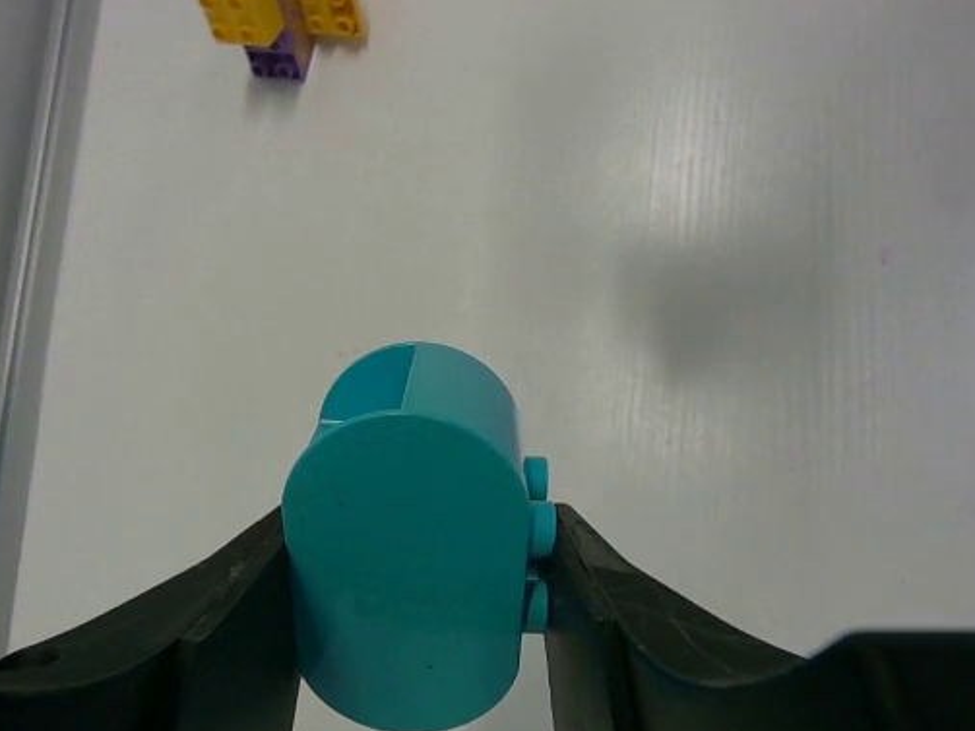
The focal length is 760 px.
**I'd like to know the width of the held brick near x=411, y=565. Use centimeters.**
The held brick near x=411, y=565: about 4.3 centimeters.

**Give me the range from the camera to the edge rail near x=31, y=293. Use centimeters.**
Maybe 46.2 centimeters.

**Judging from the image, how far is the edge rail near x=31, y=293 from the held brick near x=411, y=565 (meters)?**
It's about 0.442 meters.

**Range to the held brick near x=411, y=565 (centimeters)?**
I'd estimate 11.6 centimeters.

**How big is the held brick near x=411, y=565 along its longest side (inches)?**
2.6 inches end to end.

